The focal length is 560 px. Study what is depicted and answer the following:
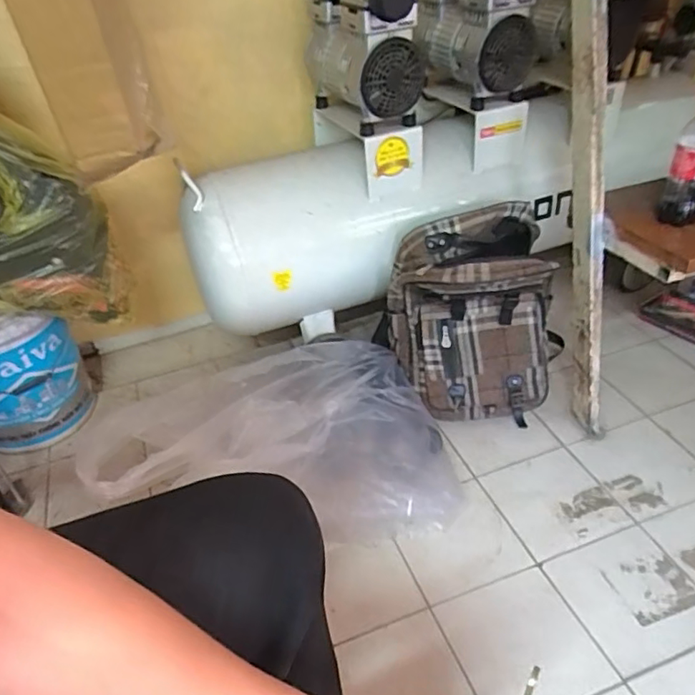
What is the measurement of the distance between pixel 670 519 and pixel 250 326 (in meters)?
0.865

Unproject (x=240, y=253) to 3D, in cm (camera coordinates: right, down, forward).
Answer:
(-20.2, -17.4, 106.4)

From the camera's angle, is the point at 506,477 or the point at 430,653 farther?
the point at 506,477

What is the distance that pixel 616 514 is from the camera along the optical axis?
941mm

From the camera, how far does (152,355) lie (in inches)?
56.27

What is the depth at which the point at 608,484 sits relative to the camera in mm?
991

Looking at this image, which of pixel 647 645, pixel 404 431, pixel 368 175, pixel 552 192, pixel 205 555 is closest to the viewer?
pixel 205 555

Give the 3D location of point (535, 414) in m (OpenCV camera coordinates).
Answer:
(0.384, 0.139, 1.138)

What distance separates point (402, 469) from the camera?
37.06 inches

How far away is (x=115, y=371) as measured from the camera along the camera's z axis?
4.552ft

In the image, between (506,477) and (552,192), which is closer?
(506,477)

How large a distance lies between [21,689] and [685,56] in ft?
4.993

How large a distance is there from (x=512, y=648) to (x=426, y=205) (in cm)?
83.8

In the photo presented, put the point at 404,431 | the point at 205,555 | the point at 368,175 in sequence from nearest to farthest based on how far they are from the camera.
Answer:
the point at 205,555 < the point at 404,431 < the point at 368,175

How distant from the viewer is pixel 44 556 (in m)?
0.268

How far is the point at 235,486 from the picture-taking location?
435mm

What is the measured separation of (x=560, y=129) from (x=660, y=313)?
1.553 ft

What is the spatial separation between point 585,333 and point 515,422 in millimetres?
223

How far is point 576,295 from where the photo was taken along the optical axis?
1039mm

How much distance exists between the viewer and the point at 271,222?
3.427ft

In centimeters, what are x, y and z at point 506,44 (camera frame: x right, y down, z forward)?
(27.2, -51.8, 100.8)

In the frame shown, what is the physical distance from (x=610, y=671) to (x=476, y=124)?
0.967 m

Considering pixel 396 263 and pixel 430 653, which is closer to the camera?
pixel 430 653
